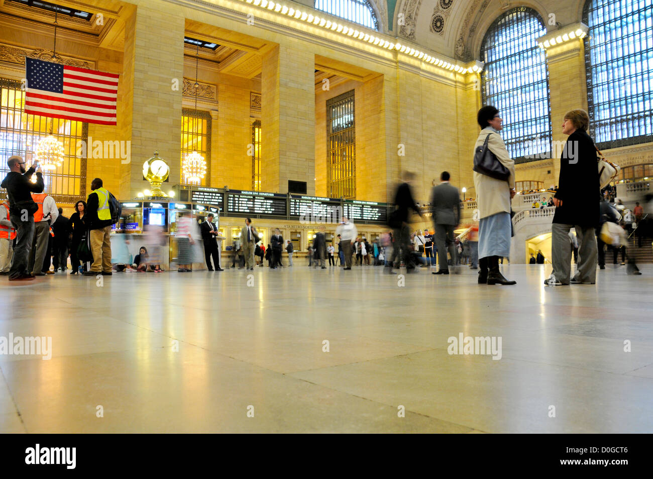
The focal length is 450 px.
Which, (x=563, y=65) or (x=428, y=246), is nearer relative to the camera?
(x=428, y=246)

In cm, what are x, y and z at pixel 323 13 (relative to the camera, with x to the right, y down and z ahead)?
(-16, -1108, 2205)

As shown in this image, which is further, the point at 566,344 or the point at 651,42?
the point at 651,42

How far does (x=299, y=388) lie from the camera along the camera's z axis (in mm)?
1035

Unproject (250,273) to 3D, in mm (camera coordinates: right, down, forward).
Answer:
(-1615, 729, 9586)

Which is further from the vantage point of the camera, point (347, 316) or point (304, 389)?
point (347, 316)

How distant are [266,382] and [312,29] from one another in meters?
23.3

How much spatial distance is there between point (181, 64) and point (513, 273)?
53.1 ft

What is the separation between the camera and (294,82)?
21172 millimetres

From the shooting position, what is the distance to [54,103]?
47.9 ft

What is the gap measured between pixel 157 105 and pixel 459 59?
20152 mm

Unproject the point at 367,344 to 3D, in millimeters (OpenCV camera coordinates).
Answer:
(145, 373, 1593)

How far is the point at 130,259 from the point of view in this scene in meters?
11.3

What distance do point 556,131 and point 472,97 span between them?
595 cm

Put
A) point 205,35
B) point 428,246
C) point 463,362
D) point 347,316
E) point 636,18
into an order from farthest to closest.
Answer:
point 636,18, point 205,35, point 428,246, point 347,316, point 463,362

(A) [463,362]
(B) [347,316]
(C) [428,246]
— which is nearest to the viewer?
(A) [463,362]

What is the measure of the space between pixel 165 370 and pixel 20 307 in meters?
2.23

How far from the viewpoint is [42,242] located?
7852 millimetres

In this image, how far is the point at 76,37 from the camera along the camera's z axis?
2192 cm

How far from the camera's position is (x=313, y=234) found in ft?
68.3

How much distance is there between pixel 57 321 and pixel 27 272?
5393mm

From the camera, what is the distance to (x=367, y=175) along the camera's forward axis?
1006 inches

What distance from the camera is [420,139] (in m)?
26.0
